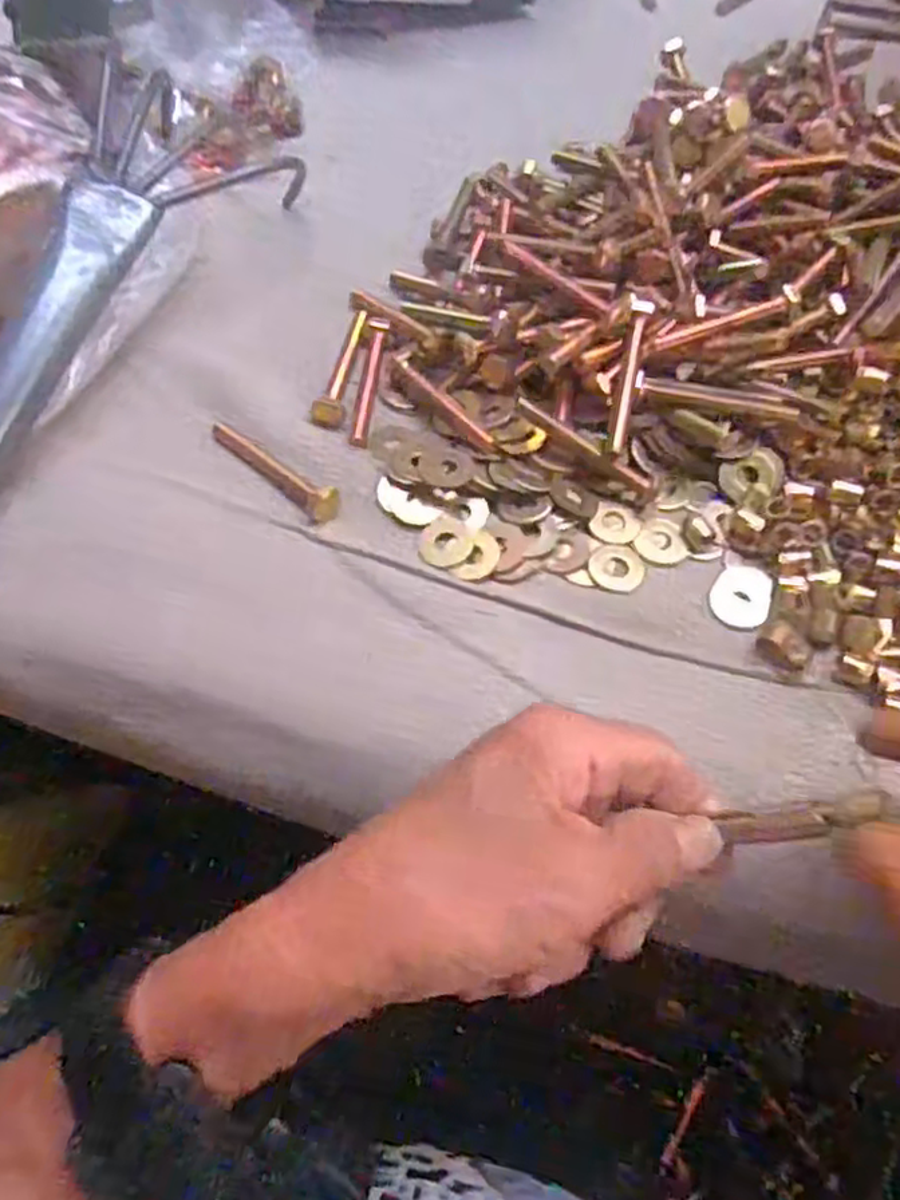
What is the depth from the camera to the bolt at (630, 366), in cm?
32.7
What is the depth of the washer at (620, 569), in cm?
31.9
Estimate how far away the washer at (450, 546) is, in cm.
32.3
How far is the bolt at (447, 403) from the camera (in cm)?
34.7
